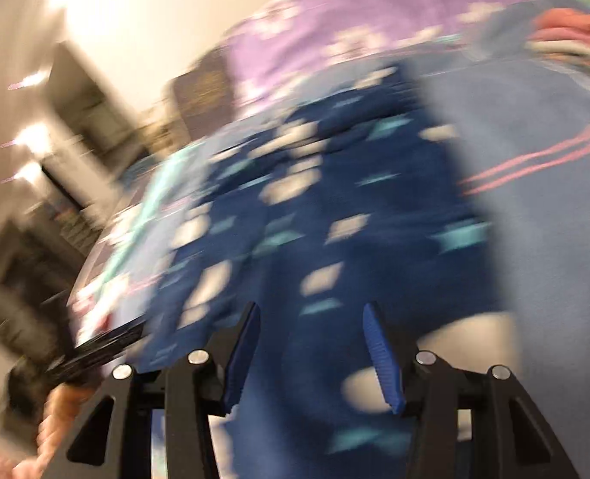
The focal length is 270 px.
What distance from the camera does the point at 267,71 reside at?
3.433 feet

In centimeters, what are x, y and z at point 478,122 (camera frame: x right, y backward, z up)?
(18.7, -20.4, 12.2)

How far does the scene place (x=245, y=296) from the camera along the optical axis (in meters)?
0.223

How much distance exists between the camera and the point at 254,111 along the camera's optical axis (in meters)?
1.125

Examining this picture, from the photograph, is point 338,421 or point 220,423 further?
point 220,423

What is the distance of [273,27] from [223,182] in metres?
1.034

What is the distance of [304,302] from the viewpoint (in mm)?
189

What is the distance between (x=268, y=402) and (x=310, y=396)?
0.096 feet

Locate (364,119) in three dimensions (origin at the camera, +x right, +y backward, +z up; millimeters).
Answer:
(82, -287, 144)

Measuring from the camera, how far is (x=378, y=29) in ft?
2.487

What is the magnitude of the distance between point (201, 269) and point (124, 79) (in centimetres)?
204.5

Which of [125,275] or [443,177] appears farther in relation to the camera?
[125,275]

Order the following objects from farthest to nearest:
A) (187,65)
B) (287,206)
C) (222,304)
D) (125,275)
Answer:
(187,65), (125,275), (287,206), (222,304)

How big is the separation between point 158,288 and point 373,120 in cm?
39.1

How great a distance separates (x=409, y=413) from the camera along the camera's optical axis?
0.191ft

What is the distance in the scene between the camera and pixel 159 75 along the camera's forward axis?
4.434 ft

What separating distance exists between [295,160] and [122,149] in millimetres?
4017

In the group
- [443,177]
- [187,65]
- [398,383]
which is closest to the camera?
[398,383]

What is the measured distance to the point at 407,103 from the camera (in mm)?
272

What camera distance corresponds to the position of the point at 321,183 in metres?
0.275

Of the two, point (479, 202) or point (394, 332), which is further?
point (479, 202)

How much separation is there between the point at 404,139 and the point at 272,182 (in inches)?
6.90

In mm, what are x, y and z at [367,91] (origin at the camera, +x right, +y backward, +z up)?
(95, -306, 200)
